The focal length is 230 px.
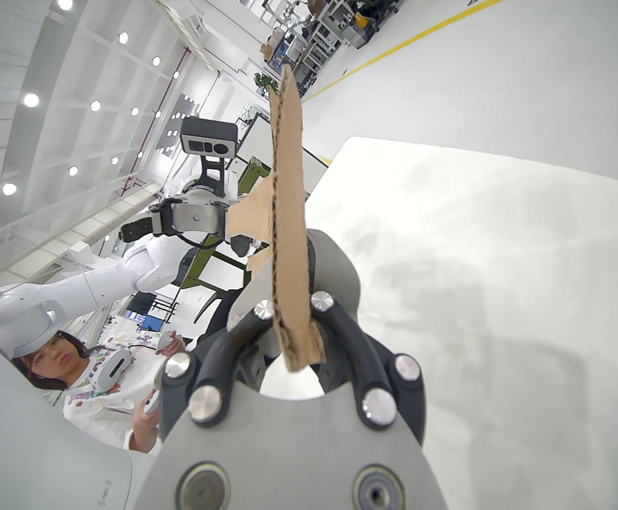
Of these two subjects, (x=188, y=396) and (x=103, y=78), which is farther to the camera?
(x=103, y=78)

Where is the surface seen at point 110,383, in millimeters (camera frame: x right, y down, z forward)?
(-675, 494, 752)

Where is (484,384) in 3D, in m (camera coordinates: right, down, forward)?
(0.148, 0.116, 0.175)

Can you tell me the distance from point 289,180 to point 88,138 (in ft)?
21.805

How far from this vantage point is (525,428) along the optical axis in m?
0.141

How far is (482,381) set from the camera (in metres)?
0.177

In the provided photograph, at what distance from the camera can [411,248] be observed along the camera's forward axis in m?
0.302

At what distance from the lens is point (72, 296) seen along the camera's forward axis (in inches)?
18.34

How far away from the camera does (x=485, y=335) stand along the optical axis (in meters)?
0.190

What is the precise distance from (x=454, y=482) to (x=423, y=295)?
16.3 cm

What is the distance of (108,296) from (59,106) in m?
5.473

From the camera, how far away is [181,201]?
11.28 inches

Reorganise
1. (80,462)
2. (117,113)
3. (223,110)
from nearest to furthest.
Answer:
(80,462)
(117,113)
(223,110)

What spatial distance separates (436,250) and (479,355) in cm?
12.0

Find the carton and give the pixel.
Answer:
[287, 193]

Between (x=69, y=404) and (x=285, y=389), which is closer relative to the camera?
(x=285, y=389)

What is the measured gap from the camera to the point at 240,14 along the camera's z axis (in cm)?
414.8

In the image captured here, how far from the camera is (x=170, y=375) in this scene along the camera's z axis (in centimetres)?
6.8
